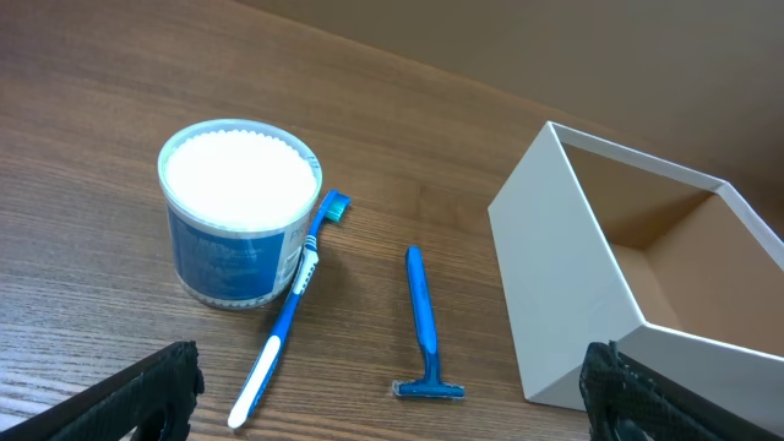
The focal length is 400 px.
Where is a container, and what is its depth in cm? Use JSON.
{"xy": [235, 263], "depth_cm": 20.1}
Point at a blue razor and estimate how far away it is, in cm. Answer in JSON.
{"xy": [429, 387], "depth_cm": 23.4}
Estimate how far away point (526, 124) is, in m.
0.549
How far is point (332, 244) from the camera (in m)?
0.294
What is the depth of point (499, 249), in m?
0.343
